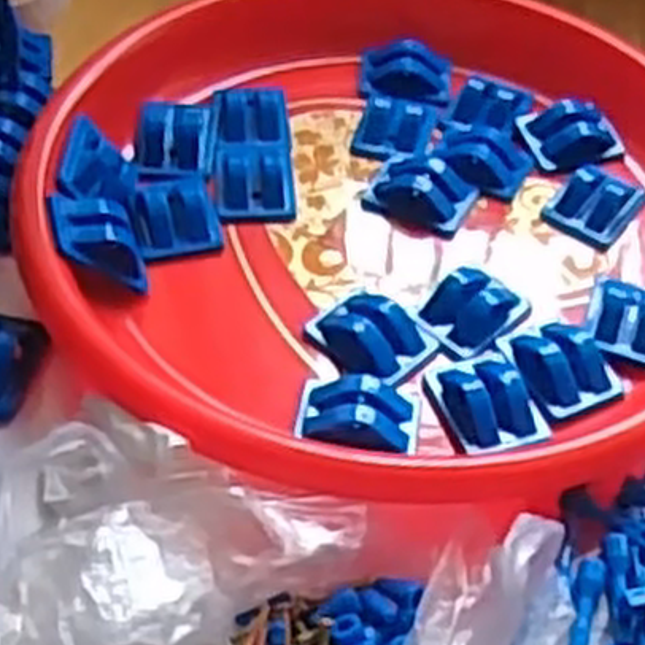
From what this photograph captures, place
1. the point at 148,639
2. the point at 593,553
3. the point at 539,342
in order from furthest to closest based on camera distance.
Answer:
the point at 539,342 > the point at 593,553 > the point at 148,639

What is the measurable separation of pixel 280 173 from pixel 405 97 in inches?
3.45

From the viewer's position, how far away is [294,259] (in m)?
0.519

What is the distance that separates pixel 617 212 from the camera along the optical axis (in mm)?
539

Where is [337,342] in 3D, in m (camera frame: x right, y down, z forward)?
(0.006, 0.007, 0.478)

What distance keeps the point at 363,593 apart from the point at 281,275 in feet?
0.500

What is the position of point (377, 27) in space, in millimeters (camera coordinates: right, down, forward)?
(27, -145, 610)

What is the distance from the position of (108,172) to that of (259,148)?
2.76 inches

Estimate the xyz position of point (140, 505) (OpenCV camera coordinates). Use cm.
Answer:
(-5.7, 5.7, 40.3)

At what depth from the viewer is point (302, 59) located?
61.1 centimetres

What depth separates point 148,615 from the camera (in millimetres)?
373

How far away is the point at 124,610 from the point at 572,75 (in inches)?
13.70

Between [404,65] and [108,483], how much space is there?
268 millimetres

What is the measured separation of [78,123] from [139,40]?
58 mm

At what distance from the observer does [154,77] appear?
575mm

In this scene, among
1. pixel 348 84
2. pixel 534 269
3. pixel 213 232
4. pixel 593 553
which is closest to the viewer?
pixel 593 553

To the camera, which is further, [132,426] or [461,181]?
[461,181]

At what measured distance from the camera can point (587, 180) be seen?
54.7 centimetres

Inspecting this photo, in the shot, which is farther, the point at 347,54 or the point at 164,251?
the point at 347,54

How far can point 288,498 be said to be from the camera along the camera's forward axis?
16.08 inches

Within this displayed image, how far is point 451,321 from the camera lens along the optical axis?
0.490 metres

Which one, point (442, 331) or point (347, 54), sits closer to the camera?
point (442, 331)

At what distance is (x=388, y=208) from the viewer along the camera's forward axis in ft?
1.770
